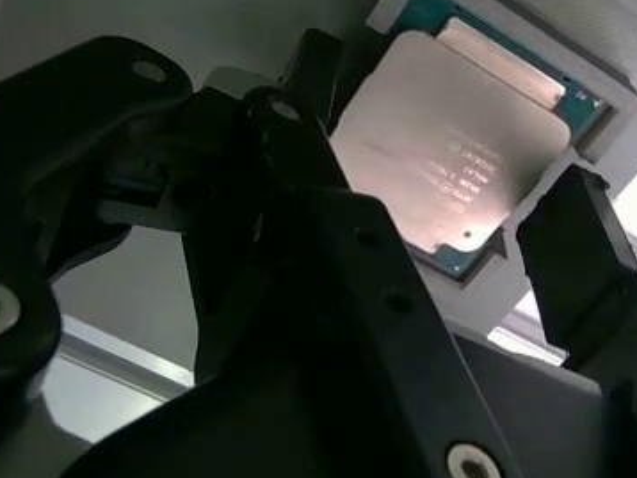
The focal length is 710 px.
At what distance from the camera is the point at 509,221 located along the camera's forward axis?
168mm

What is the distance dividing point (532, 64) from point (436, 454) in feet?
0.315

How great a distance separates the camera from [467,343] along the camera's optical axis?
86 mm

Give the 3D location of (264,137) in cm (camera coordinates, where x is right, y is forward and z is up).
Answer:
(-0.8, 10.4, 1.5)

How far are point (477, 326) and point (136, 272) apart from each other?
3.58 inches

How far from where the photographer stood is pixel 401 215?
0.506 ft

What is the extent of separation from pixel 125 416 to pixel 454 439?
184 millimetres

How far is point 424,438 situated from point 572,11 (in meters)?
0.108

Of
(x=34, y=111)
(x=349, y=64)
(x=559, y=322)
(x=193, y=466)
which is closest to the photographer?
(x=193, y=466)

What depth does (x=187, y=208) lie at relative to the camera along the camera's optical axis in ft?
0.350

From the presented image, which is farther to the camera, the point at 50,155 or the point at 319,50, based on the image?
the point at 319,50

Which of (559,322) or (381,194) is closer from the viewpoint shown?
(559,322)

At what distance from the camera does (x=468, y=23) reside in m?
0.132

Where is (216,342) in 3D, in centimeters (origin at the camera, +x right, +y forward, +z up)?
(-1.4, 10.1, -1.4)

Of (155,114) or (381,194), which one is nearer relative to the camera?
(155,114)

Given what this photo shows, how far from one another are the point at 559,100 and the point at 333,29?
0.050 m

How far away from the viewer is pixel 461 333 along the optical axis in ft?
0.285

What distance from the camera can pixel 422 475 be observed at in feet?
0.197

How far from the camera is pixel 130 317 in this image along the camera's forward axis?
20.0 cm

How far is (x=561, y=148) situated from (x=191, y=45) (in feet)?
0.269

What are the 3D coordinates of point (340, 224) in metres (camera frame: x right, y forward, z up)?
(0.003, 0.086, 0.002)

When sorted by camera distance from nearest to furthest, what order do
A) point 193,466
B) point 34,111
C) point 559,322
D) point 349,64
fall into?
point 193,466 → point 34,111 → point 559,322 → point 349,64

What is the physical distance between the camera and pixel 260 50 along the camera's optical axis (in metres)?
0.152
